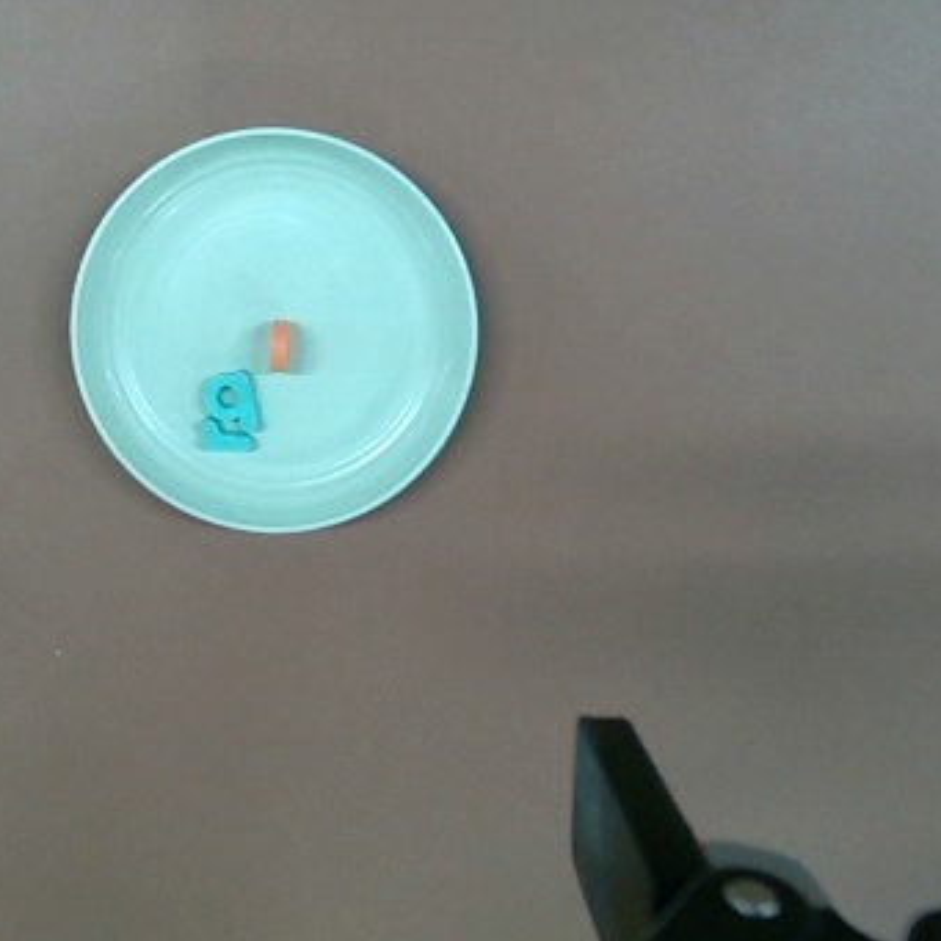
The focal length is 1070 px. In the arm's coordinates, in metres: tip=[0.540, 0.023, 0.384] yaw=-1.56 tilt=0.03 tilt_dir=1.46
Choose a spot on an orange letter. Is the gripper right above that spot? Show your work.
Orange letter: at (282, 346)
Where the gripper would land: (333, 385)
Error right in the picture ≈ -0.025 m
Error up in the picture ≈ 0.021 m
Picture right, in the arm's axes = (cos(yaw), sin(yaw)) = (cos(-1.56), sin(-1.56)) = (0.011, -1.000)
Picture up, in the arm's axes = (-sin(yaw), cos(yaw)) = (1.000, 0.011)
Move = error right × picture right + error up × picture up = -0.025 × (0.011, -1.000) + 0.021 × (1.000, 0.011) = (0.021, 0.025) m
Target = tip + move = (0.540, 0.023) + (0.021, 0.025) = (0.561, 0.048) m
Distance to move = √(0.021² + 0.025²) = 0.033 m
Lined up (within 0.02 m)? 0.033 ≥ 0.02, so no
